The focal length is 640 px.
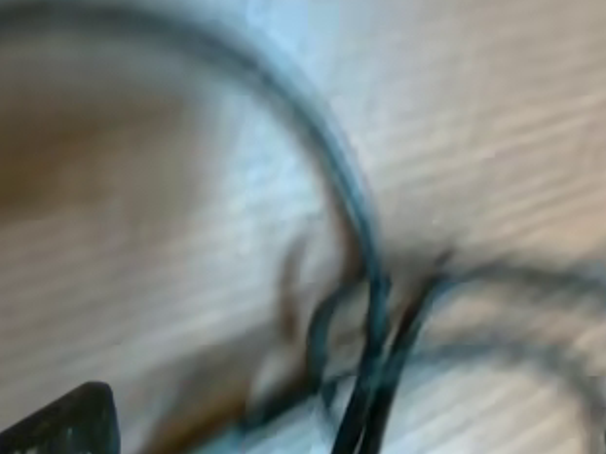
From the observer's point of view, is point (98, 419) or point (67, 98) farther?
point (67, 98)

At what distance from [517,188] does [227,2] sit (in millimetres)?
83

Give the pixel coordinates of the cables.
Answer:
[371, 285]

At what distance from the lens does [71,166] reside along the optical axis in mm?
134

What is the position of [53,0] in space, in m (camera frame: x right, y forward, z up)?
(-0.048, 0.128, 0.044)

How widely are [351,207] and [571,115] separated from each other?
0.063m

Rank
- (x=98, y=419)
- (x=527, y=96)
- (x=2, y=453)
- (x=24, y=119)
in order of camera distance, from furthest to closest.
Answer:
(x=527, y=96), (x=24, y=119), (x=98, y=419), (x=2, y=453)

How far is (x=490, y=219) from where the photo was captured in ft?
0.512

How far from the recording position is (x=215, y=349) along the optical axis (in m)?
0.147

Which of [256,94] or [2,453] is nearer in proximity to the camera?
[2,453]

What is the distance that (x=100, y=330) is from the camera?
0.141 m

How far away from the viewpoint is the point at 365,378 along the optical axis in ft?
0.513

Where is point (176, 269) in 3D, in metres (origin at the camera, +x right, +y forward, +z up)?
(-0.027, 0.142, -0.009)

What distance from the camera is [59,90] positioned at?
131 mm

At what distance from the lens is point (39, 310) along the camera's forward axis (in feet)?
0.453

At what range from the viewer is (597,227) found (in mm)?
164

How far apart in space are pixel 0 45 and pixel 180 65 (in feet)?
0.110

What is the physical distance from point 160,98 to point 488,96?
0.076 meters
